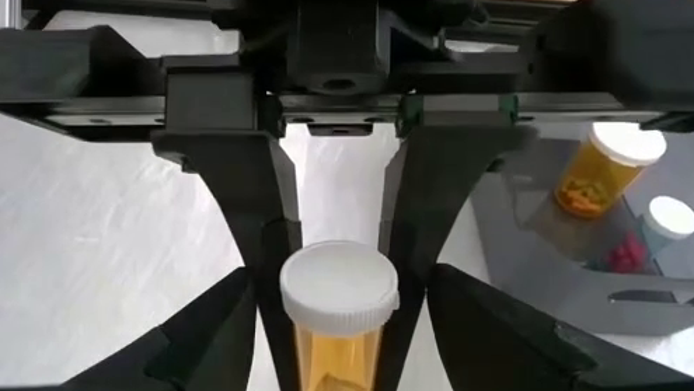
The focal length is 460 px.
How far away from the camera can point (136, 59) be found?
118 millimetres

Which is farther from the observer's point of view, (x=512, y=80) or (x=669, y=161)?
(x=669, y=161)

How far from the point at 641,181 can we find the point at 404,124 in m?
0.288

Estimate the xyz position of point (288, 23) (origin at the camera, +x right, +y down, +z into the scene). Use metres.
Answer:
(-0.013, -0.038, 0.102)

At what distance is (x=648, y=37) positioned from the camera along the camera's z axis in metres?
0.099

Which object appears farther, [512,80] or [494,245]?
[494,245]

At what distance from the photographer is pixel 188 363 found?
0.062 meters

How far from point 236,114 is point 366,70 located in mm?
32

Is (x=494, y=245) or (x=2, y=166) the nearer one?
(x=494, y=245)

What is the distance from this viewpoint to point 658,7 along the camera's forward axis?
101mm

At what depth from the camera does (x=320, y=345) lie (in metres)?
0.101

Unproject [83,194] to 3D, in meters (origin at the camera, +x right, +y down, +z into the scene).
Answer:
(-0.195, -0.001, 0.324)

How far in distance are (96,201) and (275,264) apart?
263 mm

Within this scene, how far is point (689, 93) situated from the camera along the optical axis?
0.098 metres

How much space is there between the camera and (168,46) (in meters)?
0.447

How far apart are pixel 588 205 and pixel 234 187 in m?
0.305

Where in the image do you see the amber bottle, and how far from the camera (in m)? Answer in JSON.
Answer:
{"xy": [338, 348], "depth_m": 0.101}

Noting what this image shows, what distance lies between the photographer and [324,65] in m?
0.098
